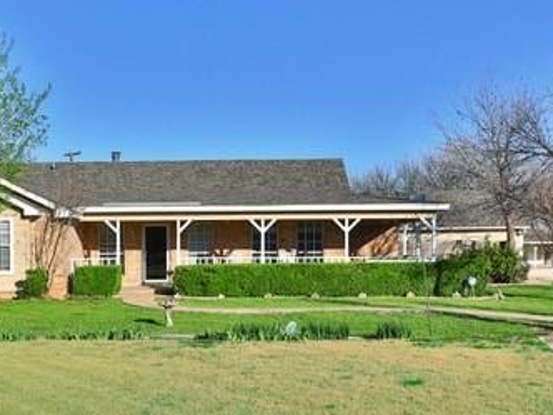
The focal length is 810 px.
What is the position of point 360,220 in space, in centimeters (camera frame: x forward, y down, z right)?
(2863, 47, 286)

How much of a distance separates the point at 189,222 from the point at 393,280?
6.85m

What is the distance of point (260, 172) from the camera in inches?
1260

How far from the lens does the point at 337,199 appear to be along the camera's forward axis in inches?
1116

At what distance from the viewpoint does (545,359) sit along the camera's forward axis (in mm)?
12458

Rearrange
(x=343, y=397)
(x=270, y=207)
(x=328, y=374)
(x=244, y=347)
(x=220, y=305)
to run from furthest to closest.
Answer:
(x=270, y=207), (x=220, y=305), (x=244, y=347), (x=328, y=374), (x=343, y=397)

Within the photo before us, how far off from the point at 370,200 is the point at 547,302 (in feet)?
22.6

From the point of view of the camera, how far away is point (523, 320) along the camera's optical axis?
720 inches

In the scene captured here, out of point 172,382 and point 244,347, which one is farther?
point 244,347

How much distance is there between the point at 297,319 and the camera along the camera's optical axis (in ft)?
57.7

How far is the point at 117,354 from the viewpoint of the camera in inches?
481

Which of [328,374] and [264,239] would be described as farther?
[264,239]

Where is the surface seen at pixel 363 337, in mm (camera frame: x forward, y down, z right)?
(15103, 2377, 1576)

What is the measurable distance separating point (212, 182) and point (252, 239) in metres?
3.48

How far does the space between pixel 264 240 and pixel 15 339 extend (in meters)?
13.5

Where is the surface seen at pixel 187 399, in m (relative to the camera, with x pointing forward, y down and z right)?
(8.36, 1.99, -0.92)

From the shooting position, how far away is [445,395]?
879 cm

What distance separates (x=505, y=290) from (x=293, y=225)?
24.8ft

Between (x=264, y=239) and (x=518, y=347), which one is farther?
(x=264, y=239)

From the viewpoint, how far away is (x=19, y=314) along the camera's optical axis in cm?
1896

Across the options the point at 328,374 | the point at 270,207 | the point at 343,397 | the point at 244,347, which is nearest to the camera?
the point at 343,397

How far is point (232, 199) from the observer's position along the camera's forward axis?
92.2 feet

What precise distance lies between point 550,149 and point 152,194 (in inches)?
526
